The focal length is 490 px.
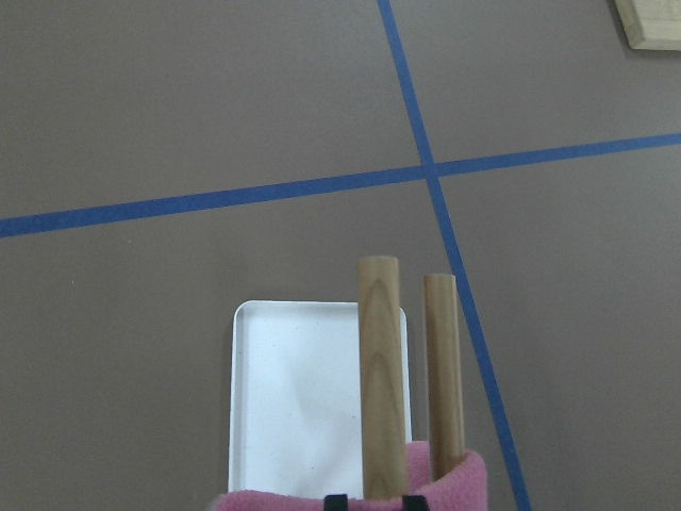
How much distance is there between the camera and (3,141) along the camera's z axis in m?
0.266

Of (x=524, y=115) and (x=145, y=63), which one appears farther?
(x=524, y=115)

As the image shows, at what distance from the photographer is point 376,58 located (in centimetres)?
35.1

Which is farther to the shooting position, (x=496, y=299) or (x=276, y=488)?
(x=496, y=299)

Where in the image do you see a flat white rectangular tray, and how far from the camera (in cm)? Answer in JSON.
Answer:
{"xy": [286, 405], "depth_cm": 28.5}

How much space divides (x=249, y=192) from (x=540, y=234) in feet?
0.704

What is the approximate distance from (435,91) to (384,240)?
12.3 centimetres

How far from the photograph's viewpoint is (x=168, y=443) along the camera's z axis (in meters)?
0.264

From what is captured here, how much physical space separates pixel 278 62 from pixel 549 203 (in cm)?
22.4

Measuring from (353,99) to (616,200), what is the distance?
229mm

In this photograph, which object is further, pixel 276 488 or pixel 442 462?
pixel 276 488

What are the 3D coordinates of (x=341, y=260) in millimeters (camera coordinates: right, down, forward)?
(0, 2, 314)

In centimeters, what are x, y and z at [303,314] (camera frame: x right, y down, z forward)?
(-2.2, 3.4, 29.8)

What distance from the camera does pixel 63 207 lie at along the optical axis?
0.270 metres

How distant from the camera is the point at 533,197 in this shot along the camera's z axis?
1.218 feet

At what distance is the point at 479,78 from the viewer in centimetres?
37.6

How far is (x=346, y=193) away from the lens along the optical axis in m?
0.324

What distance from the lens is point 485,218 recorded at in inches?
13.95
